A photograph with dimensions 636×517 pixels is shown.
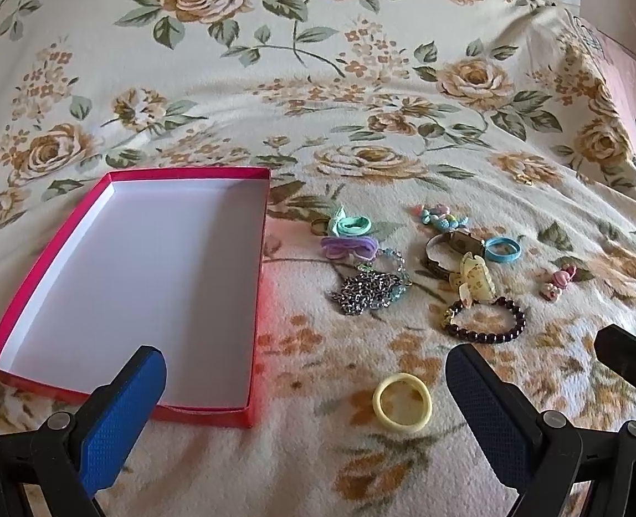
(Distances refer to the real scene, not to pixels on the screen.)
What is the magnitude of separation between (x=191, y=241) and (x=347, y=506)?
0.264 meters

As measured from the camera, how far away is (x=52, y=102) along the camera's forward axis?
0.422 meters

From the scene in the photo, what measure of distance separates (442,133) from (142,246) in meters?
0.495

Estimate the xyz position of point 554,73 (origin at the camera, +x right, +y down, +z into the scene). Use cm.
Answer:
(55.2, -41.8, 55.8)

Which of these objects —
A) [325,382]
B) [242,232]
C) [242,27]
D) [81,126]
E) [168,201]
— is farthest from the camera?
[242,27]

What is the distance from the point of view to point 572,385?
0.183m

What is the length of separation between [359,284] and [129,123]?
0.489 meters

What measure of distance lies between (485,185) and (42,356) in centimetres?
51.0

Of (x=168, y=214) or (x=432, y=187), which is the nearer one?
(x=168, y=214)

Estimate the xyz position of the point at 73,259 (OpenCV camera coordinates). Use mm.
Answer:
(-245, 2, 280)

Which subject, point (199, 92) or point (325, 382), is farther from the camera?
point (199, 92)

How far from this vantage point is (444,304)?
0.261 metres

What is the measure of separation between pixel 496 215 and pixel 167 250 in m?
0.357

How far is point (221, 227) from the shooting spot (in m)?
0.334

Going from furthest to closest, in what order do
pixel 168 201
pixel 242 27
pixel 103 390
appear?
pixel 242 27, pixel 168 201, pixel 103 390

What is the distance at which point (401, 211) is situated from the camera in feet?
1.179

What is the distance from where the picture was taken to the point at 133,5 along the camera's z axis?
0.411 meters

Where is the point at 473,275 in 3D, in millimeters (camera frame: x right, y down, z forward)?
(122, 14, 247)

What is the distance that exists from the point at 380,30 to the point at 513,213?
45.9 cm

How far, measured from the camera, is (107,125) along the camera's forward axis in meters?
0.474

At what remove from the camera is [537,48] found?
1.843ft

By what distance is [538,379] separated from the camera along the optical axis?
19.2cm

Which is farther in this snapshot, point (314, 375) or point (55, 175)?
point (55, 175)
